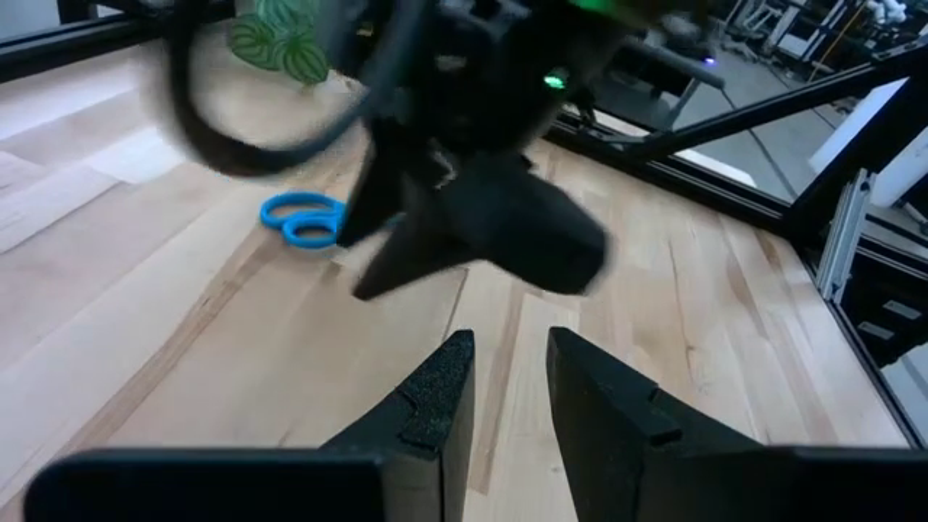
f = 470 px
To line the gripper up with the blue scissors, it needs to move 112 mm to the left.
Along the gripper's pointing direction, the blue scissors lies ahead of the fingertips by 223 mm.
